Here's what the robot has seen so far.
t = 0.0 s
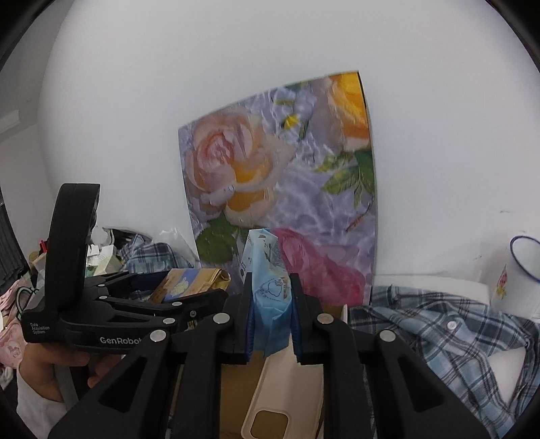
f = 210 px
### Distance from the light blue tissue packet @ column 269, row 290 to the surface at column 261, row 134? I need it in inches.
7.7 inches

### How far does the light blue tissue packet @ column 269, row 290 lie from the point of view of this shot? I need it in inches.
4.1 inches

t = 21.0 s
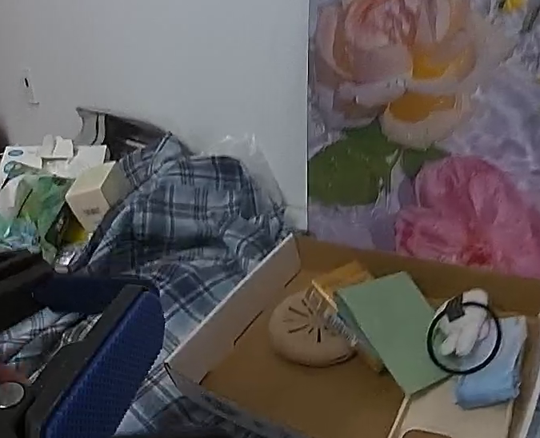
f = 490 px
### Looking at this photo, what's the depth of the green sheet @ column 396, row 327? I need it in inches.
13.1 inches

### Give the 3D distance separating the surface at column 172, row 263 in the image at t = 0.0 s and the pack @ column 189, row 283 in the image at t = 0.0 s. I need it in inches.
10.1 inches

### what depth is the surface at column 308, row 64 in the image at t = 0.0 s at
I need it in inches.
7.8 inches

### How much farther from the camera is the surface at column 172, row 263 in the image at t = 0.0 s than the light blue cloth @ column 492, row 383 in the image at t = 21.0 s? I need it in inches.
4.7 inches

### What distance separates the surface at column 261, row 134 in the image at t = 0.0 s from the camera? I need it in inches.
9.2 inches

